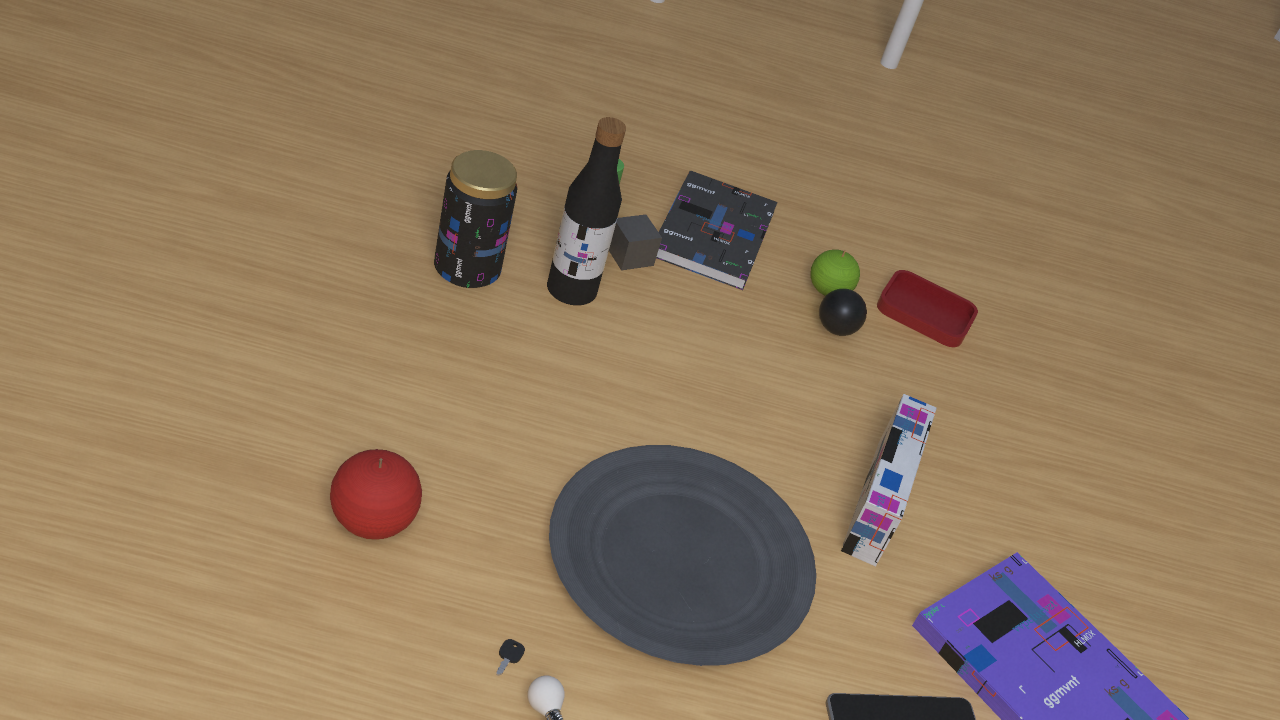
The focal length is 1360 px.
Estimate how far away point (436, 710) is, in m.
1.159
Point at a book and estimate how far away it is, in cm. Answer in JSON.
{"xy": [715, 229], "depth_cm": 170.5}
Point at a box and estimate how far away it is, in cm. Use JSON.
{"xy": [889, 480], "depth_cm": 136.1}
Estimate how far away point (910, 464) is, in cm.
138.4
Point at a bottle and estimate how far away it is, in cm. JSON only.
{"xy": [588, 220], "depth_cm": 148.4}
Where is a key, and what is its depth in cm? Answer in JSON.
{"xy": [510, 654], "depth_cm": 121.0}
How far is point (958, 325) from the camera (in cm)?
169.5
